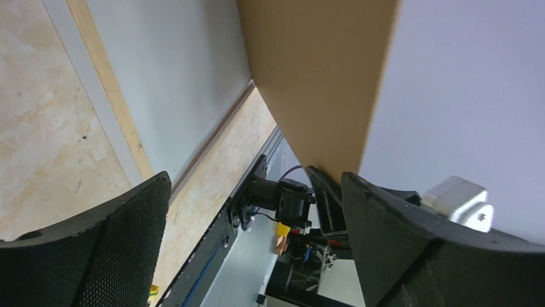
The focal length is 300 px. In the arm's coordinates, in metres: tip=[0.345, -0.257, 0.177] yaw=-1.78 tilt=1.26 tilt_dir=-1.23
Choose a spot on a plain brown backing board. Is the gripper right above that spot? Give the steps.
Plain brown backing board: pixel (308, 57)
Spot straight below the gripper: (36, 139)
Offset right in the picture ~ 0.170 m
Offset up in the picture ~ 0.046 m
Picture right, in the arm's axes = (cos(yaw), sin(yaw)) = (cos(-1.78), sin(-1.78)) = (-0.208, -0.978)
Picture up, in the arm's axes = (-sin(yaw), cos(yaw)) = (0.978, -0.208)
Move = offset right * picture right + offset up * picture up = 0.170 * (-0.208, -0.978) + 0.046 * (0.978, -0.208) = (0.010, -0.176) m
Goal = tip + move = (0.345, -0.257) + (0.010, -0.176) = (0.355, -0.433) m
Distance to move = sqrt(0.010**2 + (-0.176)**2) = 0.176 m
Lined up (within 0.02 m)? 0.176 >= 0.02, so no
